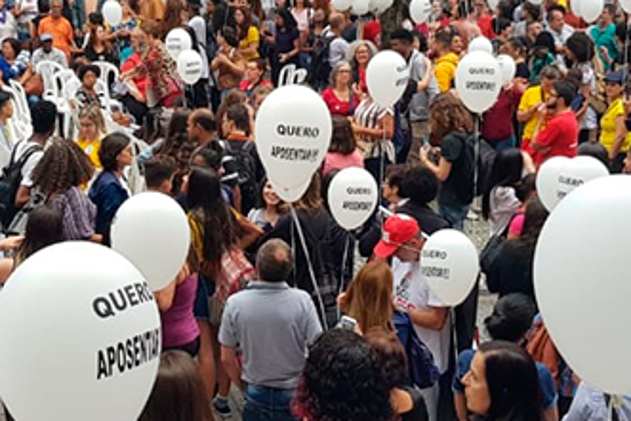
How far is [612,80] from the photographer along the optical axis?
36.4ft

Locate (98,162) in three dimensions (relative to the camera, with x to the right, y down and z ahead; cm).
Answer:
(-134, -30, 803)

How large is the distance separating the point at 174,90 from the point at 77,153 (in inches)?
199

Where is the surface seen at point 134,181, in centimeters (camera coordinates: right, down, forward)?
(-138, -22, 989)

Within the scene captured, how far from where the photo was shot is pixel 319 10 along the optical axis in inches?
648

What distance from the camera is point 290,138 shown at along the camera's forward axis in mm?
6666

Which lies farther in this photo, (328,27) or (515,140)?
(328,27)

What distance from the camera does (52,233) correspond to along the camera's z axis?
19.1 feet

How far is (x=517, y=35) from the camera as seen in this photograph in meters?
16.5

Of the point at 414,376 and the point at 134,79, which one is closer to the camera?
the point at 414,376

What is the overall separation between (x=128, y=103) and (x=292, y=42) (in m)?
4.29

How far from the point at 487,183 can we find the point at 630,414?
4905 mm

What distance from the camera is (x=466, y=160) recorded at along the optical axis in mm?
8680

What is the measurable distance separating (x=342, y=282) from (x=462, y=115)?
220cm

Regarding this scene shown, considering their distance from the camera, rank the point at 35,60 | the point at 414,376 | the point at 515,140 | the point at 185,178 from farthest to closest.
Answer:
the point at 35,60, the point at 515,140, the point at 185,178, the point at 414,376

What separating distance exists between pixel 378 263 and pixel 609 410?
152 centimetres

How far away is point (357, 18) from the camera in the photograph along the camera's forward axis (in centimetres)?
1602

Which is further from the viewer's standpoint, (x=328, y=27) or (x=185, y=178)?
(x=328, y=27)

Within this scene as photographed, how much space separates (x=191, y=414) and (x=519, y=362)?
1031 mm

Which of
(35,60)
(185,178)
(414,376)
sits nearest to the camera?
(414,376)

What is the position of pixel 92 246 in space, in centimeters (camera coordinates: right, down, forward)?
(-63, 10, 368)

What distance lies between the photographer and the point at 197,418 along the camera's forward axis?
3.76 metres

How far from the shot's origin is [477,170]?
9.51m
